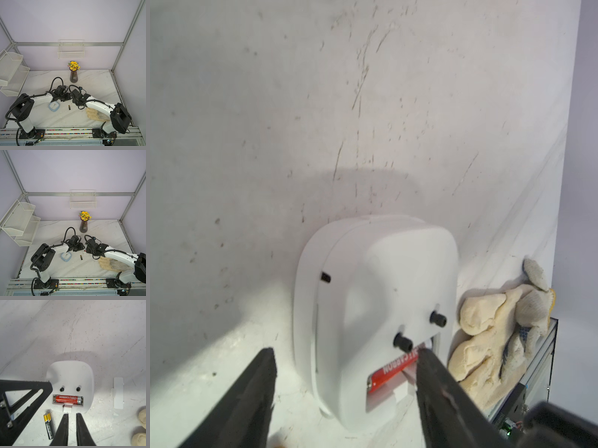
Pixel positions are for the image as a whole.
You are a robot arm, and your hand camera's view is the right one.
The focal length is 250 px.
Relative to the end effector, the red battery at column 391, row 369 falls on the right.
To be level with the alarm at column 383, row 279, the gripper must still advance 22 mm.
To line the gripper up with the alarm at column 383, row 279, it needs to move 14 mm right.
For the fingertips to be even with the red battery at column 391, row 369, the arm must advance 16 mm.
